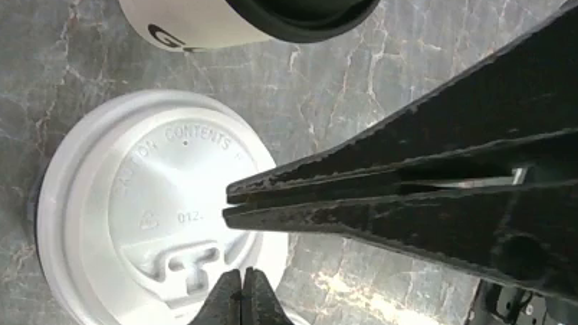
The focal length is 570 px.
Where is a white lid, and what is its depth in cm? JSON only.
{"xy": [135, 243], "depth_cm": 17.2}
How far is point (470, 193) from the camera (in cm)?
9.4
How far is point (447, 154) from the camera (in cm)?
9.7
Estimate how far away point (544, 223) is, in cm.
8.3
